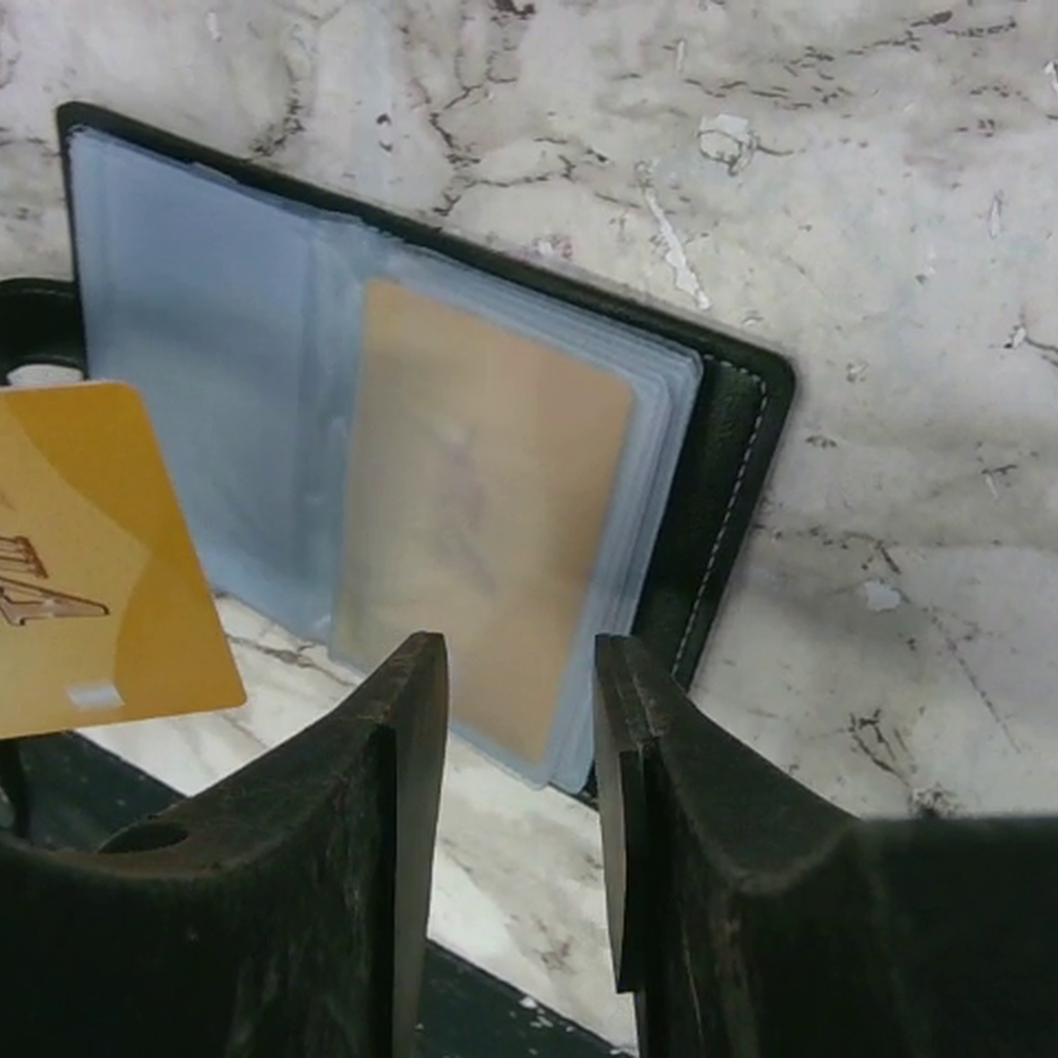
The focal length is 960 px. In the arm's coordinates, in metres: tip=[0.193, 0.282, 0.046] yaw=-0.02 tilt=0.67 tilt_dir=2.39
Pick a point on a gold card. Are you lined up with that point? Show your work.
Gold card: pixel (492, 419)
Spot straight below the gripper: (595, 589)
Gap right in the image ~ -0.020 m
Gap up in the image ~ 0.029 m
Image right, in the arm's axes = (cos(yaw), sin(yaw)) = (cos(-0.02), sin(-0.02)) = (1.000, -0.020)
Image up, in the arm's axes = (-sin(yaw), cos(yaw)) = (0.020, 1.000)
Move = gap right * image right + gap up * image up = -0.020 * (1.000, -0.020) + 0.029 * (0.020, 1.000) = (-0.019, 0.029) m
Goal = tip + move = (0.193, 0.282) + (-0.019, 0.029) = (0.174, 0.311) m
Distance to move = sqrt((-0.019)**2 + 0.029**2) = 0.035 m
Lined up (within 0.02 m)? 0.035 >= 0.02, so no
